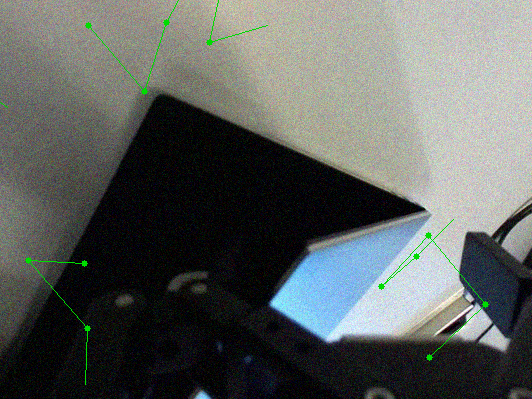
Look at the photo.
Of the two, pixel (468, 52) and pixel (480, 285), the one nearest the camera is pixel (480, 285).
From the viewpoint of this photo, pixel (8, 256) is 18 centimetres away.
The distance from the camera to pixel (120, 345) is 9 centimetres.
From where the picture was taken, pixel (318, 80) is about 20 centimetres away.
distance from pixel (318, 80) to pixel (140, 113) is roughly 9 centimetres
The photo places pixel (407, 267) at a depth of 38 centimetres.
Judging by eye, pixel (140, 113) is 17 centimetres from the camera.
